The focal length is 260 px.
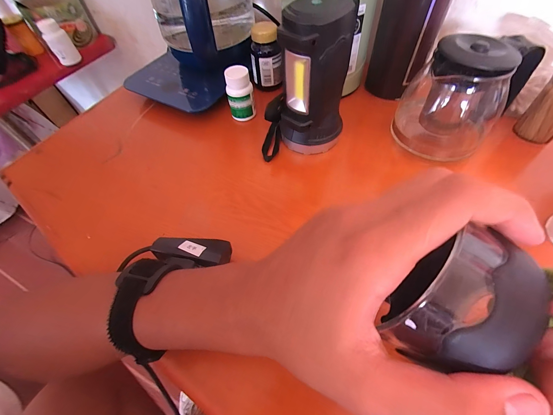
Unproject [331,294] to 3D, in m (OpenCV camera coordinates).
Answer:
(0.025, 0.039, 0.117)

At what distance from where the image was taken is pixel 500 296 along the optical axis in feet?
0.318

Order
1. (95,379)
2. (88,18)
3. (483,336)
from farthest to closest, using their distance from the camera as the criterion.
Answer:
(88,18) → (95,379) → (483,336)

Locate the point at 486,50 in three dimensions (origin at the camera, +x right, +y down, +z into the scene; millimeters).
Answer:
(212, -158, 262)

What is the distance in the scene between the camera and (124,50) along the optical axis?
2.409ft

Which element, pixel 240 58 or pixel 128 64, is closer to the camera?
pixel 240 58

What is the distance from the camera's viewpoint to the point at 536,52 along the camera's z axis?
0.276m

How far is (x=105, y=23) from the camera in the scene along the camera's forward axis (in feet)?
2.407

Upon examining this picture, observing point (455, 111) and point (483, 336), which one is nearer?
point (483, 336)

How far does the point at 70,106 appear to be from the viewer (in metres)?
1.160

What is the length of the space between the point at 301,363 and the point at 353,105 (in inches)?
14.98

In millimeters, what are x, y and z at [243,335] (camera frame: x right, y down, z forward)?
(-19, 73, 147)

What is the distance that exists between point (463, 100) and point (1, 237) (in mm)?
1668

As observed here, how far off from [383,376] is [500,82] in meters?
0.310

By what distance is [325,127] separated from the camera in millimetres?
327

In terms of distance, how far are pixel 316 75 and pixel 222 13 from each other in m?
0.222

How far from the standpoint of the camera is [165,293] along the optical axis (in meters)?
0.179

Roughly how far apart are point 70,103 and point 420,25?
137.7 centimetres

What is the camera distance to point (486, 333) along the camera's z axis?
3.81 inches

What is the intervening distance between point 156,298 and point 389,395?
0.147 m

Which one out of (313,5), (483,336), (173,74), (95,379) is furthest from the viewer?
(173,74)

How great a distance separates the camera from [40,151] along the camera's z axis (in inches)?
14.58

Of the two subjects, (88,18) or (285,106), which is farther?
(88,18)
